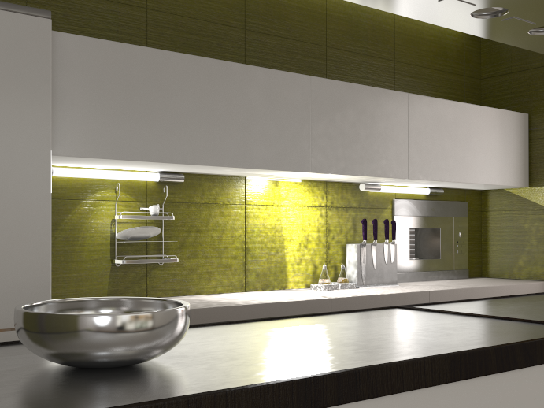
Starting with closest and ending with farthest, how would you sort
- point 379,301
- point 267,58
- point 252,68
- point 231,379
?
point 231,379, point 252,68, point 379,301, point 267,58

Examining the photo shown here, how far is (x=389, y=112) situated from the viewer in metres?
3.44

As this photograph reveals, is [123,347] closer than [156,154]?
Yes

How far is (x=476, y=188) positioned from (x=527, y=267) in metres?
0.55

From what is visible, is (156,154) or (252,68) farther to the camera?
(252,68)

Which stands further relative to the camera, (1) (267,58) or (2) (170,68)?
(1) (267,58)

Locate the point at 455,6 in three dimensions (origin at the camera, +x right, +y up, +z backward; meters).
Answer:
(0.50, 0.54, -1.95)

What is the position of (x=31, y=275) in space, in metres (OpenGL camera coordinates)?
(-0.77, -0.23, -2.18)

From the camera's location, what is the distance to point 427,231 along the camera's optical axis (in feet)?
13.4

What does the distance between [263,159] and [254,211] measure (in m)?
0.44

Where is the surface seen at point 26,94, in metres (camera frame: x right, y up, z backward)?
(-0.78, 0.35, -2.20)

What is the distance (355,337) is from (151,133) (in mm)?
1358

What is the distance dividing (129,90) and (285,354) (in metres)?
1.52

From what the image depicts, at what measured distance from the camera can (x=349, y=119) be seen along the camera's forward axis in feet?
10.7

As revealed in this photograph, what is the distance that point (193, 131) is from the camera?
2736 millimetres

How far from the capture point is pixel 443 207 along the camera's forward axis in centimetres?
418

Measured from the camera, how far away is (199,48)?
10.4 feet

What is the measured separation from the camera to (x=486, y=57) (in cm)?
444

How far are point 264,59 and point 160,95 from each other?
2.92 ft

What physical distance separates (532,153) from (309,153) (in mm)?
1733

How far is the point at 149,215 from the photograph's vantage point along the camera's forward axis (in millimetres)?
2974

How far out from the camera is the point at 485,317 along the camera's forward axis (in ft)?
6.38

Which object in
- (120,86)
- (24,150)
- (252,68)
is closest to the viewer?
(24,150)
